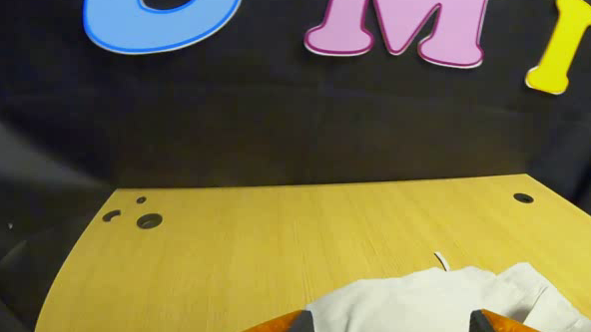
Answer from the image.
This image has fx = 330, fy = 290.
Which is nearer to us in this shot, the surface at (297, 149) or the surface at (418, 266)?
surface at (418, 266)
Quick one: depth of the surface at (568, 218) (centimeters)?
51.3
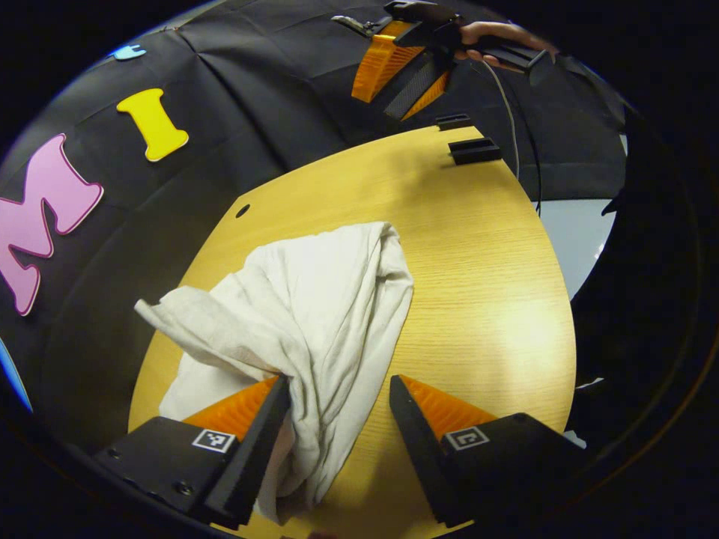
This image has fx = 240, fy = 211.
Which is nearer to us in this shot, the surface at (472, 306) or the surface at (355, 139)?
surface at (472, 306)
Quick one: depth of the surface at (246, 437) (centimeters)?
5.6
